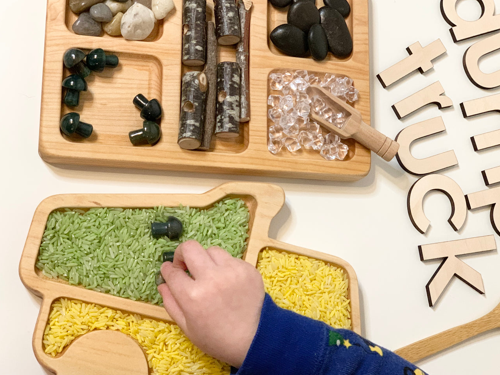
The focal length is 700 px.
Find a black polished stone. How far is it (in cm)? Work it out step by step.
Position in the image: (336, 32)
Opposite edges: (325, 6), (346, 56)
Apparent size = √((346 − 325)² + (56 − 6)²) = 54 px
Actual size ≈ 3.8 cm
Distance from the camera = focal length × actual size / apparent size = 700 × 3.8 / 54 = 49.3 cm
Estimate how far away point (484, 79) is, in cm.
53.2
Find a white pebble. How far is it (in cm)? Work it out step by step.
Position in the image: (137, 22)
Opposite edges: (127, 39), (146, 7)
Apparent size = √((146 − 127)² + (39 − 7)²) = 37 px
Actual size ≈ 2.5 cm
Distance from the camera = focal length × actual size / apparent size = 700 × 2.5 / 37 = 47.3 cm
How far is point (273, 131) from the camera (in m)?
0.483
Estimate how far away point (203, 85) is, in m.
0.461
